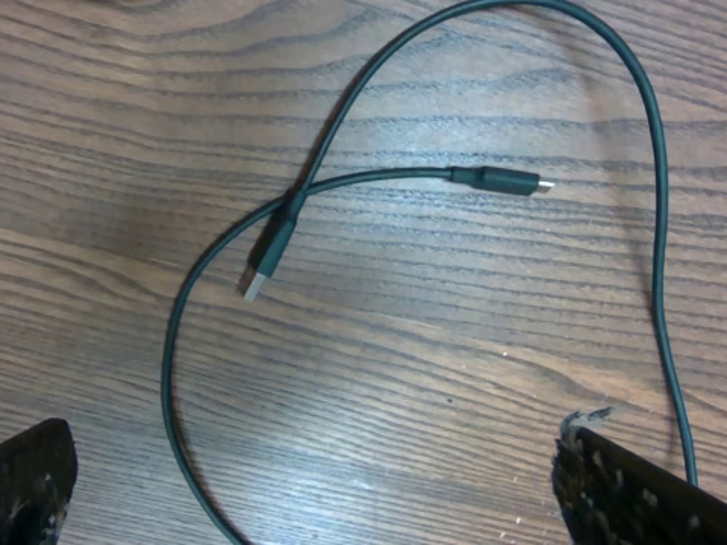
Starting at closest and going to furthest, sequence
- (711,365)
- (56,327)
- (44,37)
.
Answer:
(44,37), (56,327), (711,365)

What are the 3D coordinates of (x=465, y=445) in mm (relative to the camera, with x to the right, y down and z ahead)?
(48, 82, 237)

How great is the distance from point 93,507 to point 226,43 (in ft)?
0.71

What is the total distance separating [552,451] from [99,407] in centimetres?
21.3

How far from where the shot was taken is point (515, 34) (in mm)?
205

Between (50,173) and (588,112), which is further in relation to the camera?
(588,112)

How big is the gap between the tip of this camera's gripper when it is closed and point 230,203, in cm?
13.3

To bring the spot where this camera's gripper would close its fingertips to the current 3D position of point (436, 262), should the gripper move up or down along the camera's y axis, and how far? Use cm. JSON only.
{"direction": "up", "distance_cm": 3.8}

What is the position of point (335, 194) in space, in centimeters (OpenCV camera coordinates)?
(-1.2, -3.3, 20.7)

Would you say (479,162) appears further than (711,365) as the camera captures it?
No

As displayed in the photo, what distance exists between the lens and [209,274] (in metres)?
0.21

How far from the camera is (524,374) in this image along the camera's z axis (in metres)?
0.23

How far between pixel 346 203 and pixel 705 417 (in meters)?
0.20

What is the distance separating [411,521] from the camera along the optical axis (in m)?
0.24

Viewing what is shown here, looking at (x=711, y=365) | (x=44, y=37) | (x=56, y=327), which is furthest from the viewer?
(x=711, y=365)

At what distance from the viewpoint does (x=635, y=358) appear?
240mm

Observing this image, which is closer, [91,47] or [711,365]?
[91,47]

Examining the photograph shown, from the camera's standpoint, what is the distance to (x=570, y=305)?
9.07 inches

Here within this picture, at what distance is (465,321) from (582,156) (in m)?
0.09

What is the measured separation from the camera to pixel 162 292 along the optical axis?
0.672 ft

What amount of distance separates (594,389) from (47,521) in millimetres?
228

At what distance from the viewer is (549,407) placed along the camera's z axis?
0.784 feet

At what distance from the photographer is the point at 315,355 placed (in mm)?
219

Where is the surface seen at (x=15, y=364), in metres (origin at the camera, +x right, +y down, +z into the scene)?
(-0.153, 0.040, 0.202)

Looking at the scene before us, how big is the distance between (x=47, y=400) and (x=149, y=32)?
163 mm

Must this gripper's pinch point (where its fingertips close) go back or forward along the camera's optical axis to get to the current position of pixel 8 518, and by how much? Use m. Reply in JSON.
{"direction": "back", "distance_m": 0.022}

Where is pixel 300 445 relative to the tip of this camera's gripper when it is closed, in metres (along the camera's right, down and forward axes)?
(-0.020, 0.047, 0.132)
